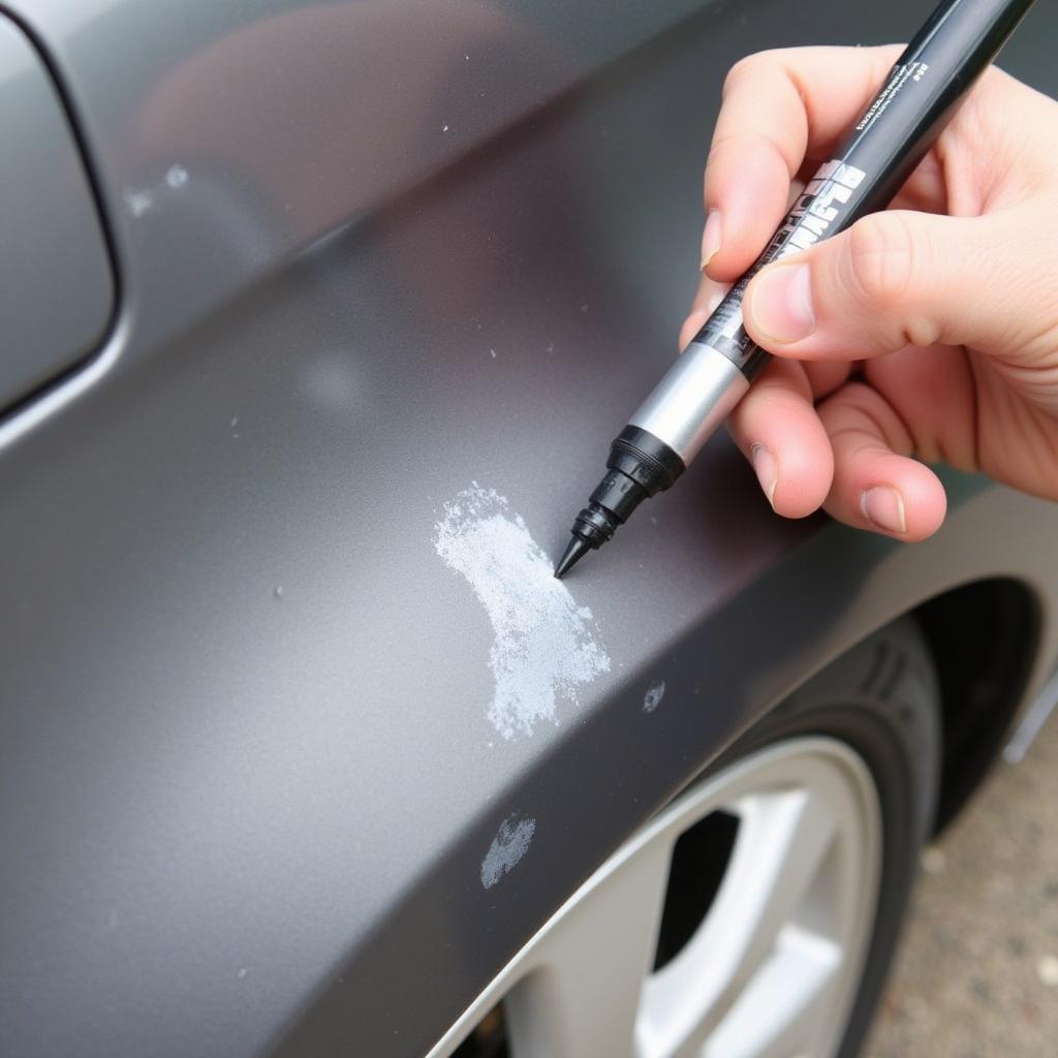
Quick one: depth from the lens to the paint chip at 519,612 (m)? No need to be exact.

0.35 m

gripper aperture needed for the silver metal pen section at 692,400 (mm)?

16 mm

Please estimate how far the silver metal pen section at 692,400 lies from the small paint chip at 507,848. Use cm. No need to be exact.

10 cm

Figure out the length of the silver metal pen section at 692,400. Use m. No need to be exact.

0.02 m

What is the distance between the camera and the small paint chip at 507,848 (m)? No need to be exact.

0.34 m

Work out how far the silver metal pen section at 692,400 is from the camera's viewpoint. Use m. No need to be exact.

0.37 m

